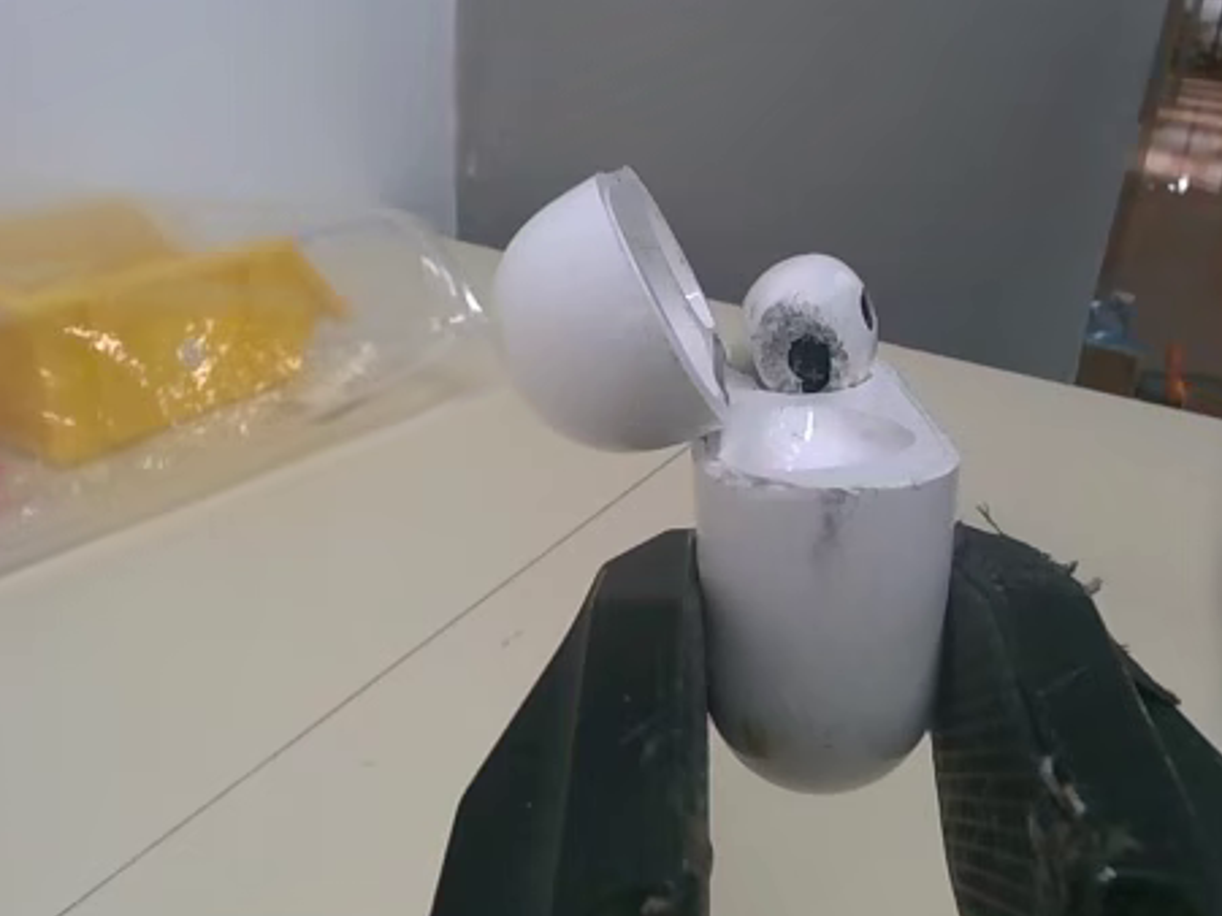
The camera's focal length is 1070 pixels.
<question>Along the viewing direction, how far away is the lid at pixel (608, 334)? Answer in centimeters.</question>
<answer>7.3 cm</answer>
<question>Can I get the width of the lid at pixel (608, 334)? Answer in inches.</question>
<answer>0.6 in</answer>
